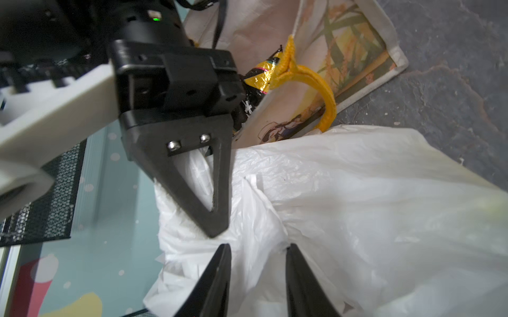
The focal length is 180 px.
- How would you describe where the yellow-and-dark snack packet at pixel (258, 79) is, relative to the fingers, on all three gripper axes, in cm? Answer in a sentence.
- In the end effector's own frame, reaching the yellow-and-dark snack packet at pixel (258, 79) takes a move of 0.5 centimetres right, 6.0 centimetres up and 22.5 centimetres forward.
